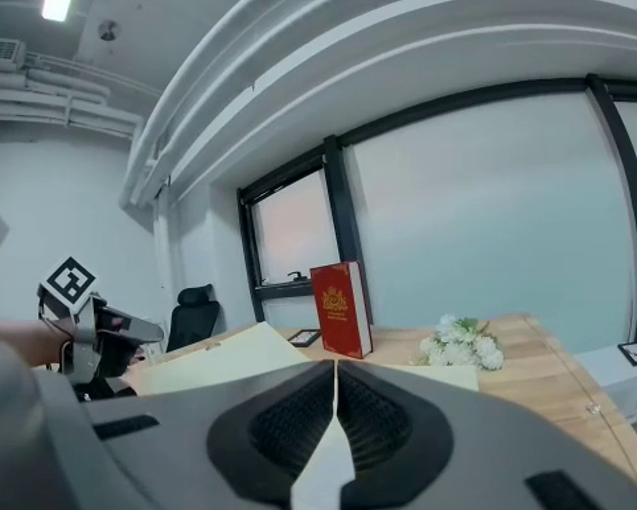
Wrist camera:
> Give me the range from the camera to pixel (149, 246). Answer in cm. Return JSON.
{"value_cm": 195.5}
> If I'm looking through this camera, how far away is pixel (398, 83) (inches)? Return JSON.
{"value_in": 29.7}
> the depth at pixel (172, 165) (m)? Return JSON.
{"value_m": 1.319}
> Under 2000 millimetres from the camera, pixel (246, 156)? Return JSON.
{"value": true}
